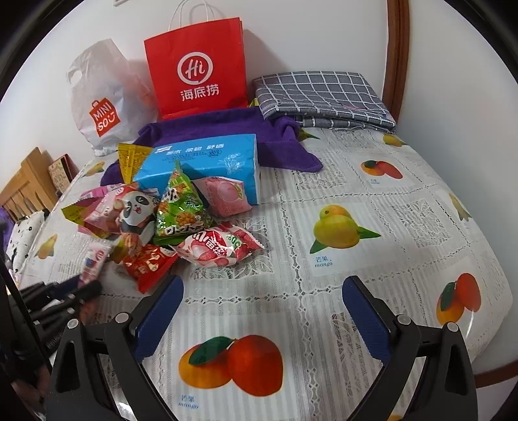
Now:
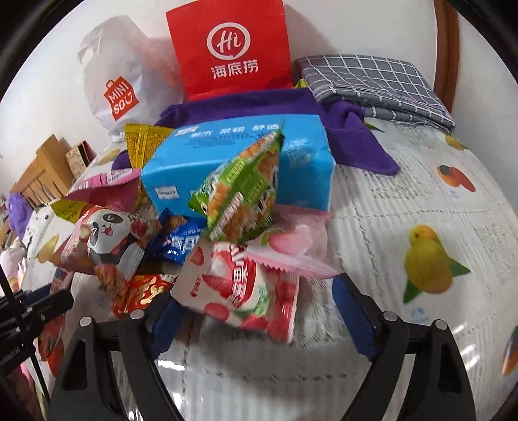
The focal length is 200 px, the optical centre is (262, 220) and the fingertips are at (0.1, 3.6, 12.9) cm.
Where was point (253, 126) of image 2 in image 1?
[207, 146]
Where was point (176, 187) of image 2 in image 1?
[158, 189]
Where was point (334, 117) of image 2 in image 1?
[278, 130]
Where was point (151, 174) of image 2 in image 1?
[140, 180]
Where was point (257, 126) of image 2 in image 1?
[210, 146]
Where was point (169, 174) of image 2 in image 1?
[153, 180]
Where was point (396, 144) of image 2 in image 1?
[329, 148]
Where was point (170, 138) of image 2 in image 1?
[151, 155]
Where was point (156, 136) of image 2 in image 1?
[141, 154]
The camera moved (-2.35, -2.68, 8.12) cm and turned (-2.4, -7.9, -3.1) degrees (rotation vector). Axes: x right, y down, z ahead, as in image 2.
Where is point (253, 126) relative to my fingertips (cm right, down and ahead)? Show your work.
Same point in image 1: (207, 146)
Lens distortion: too large to triangulate
Estimated depth ~ 15.3 cm
Right of the camera ~ -0.7 cm
Down from the camera ~ -7.8 cm
Offset = (right, down, depth) - fingertips = (-0.7, -7.8, 15.3) - (0.1, 3.6, 12.9) = (-0.8, -11.4, 2.4) cm
Between the fingers? no
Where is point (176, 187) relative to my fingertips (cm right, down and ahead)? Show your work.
Same point in image 1: (158, 189)
Lens distortion: too large to triangulate
Estimated depth ~ 14.9 cm
Right of the camera ~ -7.0 cm
Down from the camera ~ -2.6 cm
Offset = (right, down, depth) - fingertips = (-7.0, -2.6, 14.9) - (0.1, 3.6, 12.9) = (-7.1, -6.2, 2.0) cm
Between the fingers? no
